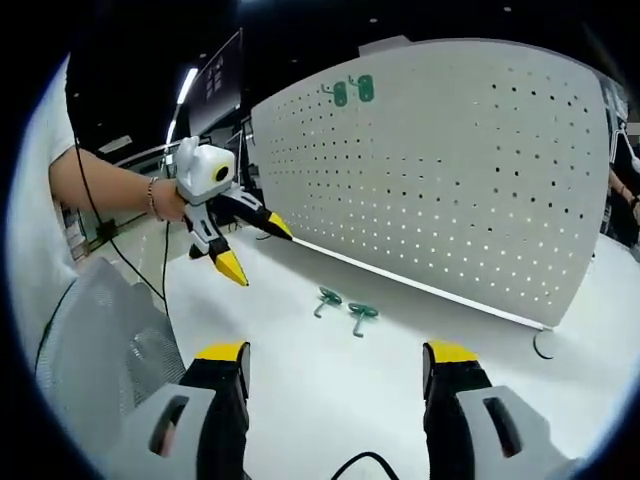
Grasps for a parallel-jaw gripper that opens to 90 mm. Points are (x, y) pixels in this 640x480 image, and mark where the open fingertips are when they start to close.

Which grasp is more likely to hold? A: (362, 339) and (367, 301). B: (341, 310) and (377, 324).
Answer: A

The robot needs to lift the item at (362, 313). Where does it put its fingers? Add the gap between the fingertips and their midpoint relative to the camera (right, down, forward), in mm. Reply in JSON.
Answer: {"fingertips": [[342, 326], [372, 304]], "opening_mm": 61, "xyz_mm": [38, 99, 289]}

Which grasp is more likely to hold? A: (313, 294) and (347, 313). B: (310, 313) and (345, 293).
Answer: B

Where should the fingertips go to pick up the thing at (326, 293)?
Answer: [[319, 317], [331, 287]]

